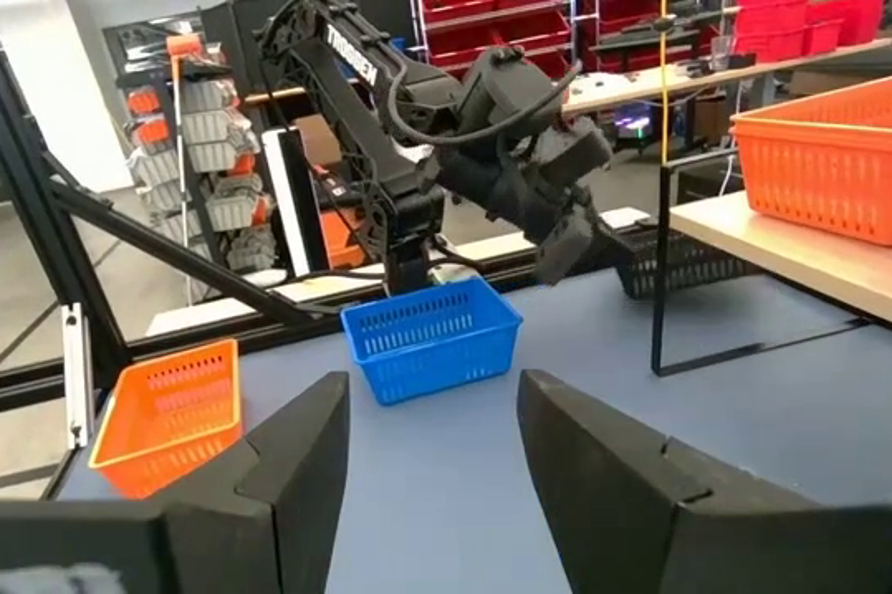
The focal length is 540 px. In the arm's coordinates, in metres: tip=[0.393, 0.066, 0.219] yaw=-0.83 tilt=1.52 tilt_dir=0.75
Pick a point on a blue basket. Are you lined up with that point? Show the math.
Blue basket: pixel (439, 348)
Spot straight below the gripper: below the picture
Error right in the picture ≈ 0.002 m
Error up in the picture ≈ 0.307 m
Picture right, in the arm's axes = (cos(yaw), sin(yaw)) = (cos(-0.83), sin(-0.83)) = (0.675, -0.738)
Picture up, in the arm's axes = (-sin(yaw), cos(yaw)) = (0.738, 0.675)
Move = error right × picture right + error up × picture up = 0.002 × (0.675, -0.738) + 0.307 × (0.738, 0.675) = (0.228, 0.206) m
New position = tip + move = (0.393, 0.066) + (0.228, 0.206) = (0.621, 0.272) m
Distance to move = √(0.228² + 0.206²) = 0.307 m
Lined up (within 0.02 m)? 0.307 ≥ 0.02, so no
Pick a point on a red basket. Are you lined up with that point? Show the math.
Red basket: pixel (821, 141)
Spot straight below the gripper: below the picture
Error right in the picture ≈ 0.225 m
Error up in the picture ≈ 0.200 m
Picture right, in the arm's axes = (cos(yaw), sin(yaw)) = (cos(-0.83), sin(-0.83)) = (0.675, -0.738)
Picture up, in the arm's axes = (-sin(yaw), cos(yaw)) = (0.738, 0.675)
Move = error right × picture right + error up × picture up = 0.225 × (0.675, -0.738) + 0.200 × (0.738, 0.675) = (0.299, -0.031) m
New position = tip + move = (0.393, 0.066) + (0.299, -0.031) = (0.692, 0.035) m
Distance to move = √(0.299² + (-0.031)²) = 0.301 m
Lined up (within 0.02 m)? 0.301 ≥ 0.02, so no
